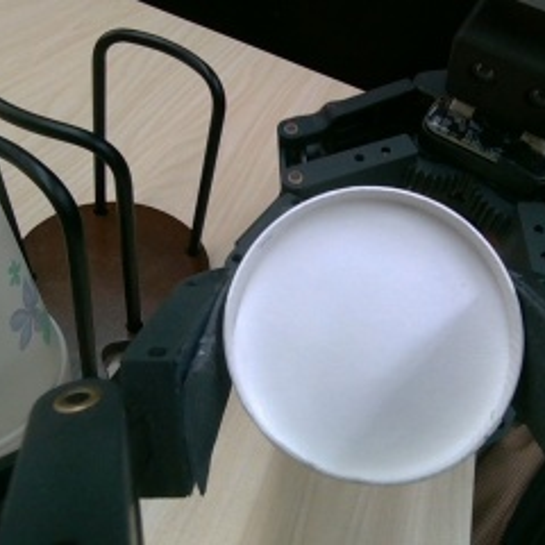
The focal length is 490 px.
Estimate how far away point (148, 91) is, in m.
0.429
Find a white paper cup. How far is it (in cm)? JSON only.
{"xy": [373, 319], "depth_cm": 8.7}
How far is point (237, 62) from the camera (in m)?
0.507
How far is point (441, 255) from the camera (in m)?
0.088
